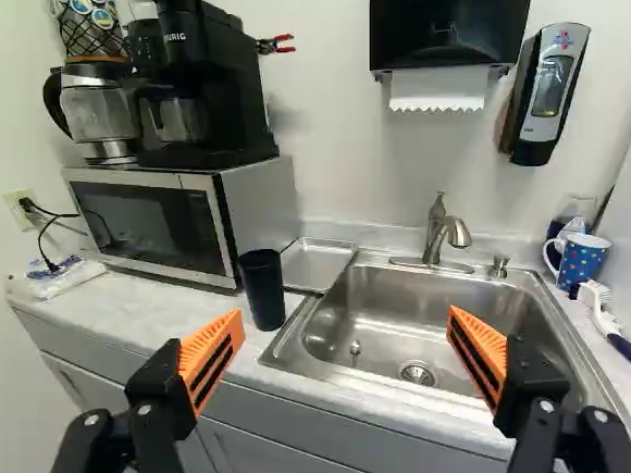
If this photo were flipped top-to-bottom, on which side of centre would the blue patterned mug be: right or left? right
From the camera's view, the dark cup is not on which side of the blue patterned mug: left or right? right
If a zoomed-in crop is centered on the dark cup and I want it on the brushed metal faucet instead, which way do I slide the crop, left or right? right
